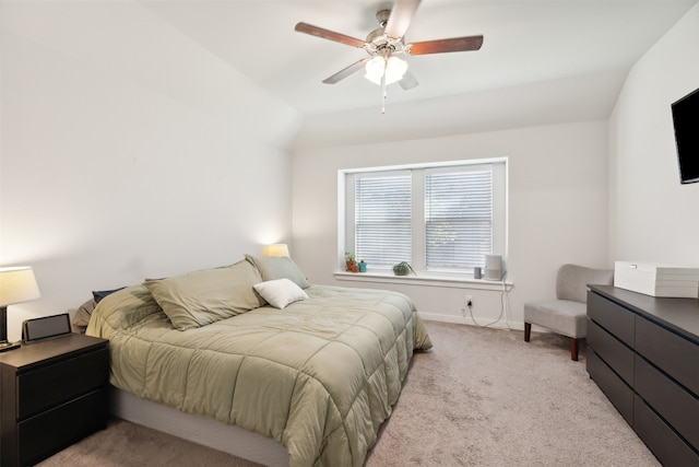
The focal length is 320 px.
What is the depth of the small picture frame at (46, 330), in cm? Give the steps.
Endpoints: (21, 332), (70, 321)
Real size ≈ 30.7 cm
Size in pixels = √((70 − 21)² + (332 − 321)²) = 50 px
Depth = focal length × real size / size in pixels = 320 × 30.7 / 50 = 196.5 cm
